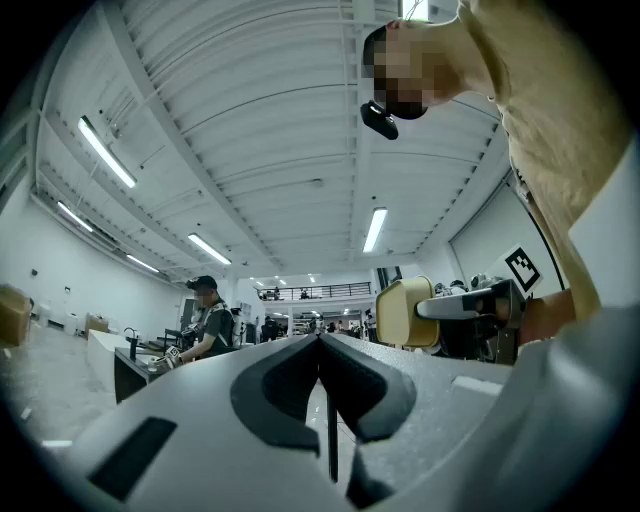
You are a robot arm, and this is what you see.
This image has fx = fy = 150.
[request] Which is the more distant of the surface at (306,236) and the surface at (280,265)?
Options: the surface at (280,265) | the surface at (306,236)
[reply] the surface at (280,265)
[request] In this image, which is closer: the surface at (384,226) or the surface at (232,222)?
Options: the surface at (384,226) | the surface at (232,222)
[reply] the surface at (232,222)
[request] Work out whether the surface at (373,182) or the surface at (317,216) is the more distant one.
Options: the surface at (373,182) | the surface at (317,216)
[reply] the surface at (317,216)
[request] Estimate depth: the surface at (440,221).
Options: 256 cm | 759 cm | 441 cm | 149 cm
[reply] 256 cm
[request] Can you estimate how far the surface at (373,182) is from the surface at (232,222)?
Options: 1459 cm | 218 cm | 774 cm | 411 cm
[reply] 218 cm
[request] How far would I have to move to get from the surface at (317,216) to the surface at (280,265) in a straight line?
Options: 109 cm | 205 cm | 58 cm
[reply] 205 cm
